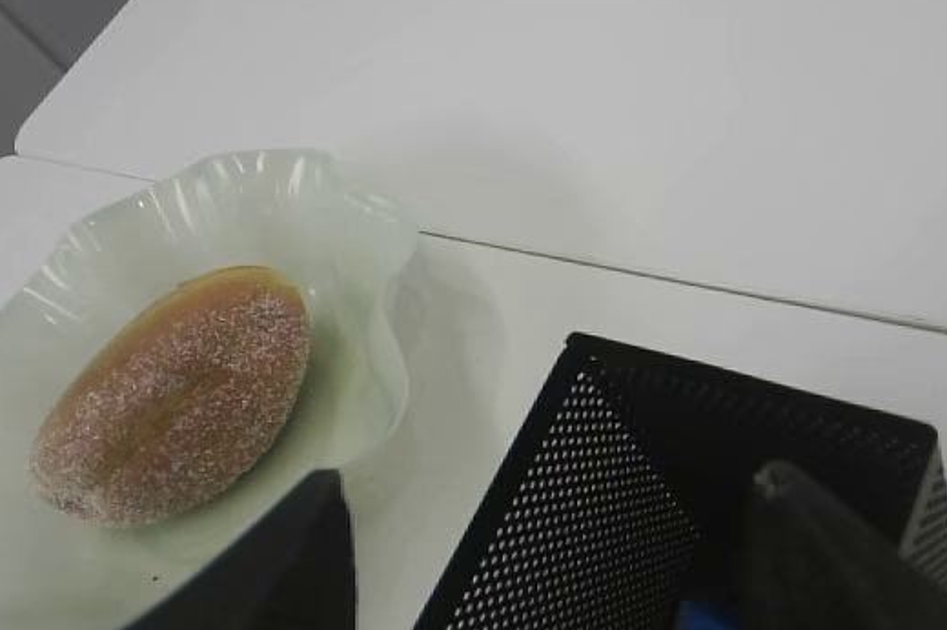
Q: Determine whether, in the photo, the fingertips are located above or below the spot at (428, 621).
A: above
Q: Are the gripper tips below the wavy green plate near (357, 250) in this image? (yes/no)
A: yes
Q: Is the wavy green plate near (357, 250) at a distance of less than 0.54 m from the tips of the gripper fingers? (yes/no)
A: yes
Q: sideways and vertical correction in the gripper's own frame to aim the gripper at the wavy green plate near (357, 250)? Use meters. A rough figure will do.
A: 0.07 m to the left and 0.05 m down
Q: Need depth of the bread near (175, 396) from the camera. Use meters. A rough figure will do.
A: 0.30 m
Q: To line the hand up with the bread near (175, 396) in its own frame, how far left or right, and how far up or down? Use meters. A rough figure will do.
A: 0.12 m to the left and 0.08 m down
